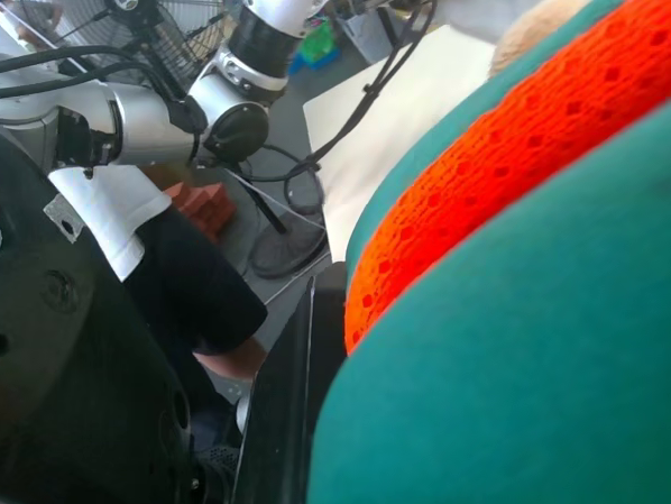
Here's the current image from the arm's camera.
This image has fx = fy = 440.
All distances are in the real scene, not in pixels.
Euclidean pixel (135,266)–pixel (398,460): 69 centimetres
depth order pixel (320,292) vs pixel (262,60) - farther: pixel (262,60)
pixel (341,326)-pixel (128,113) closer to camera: pixel (341,326)
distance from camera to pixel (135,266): 66 centimetres
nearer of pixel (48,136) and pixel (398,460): pixel (398,460)
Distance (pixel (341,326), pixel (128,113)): 34 centimetres
